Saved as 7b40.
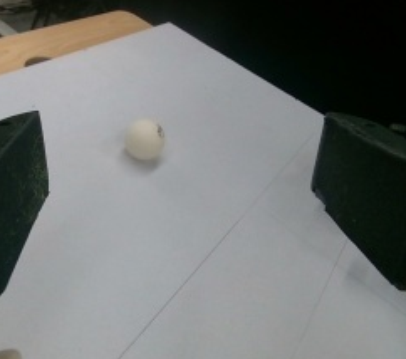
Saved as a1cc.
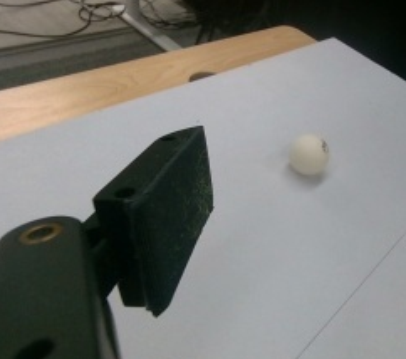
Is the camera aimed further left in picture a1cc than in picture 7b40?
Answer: yes
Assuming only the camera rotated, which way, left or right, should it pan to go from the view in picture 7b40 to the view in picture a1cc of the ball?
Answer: left
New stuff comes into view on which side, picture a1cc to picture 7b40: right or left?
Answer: right
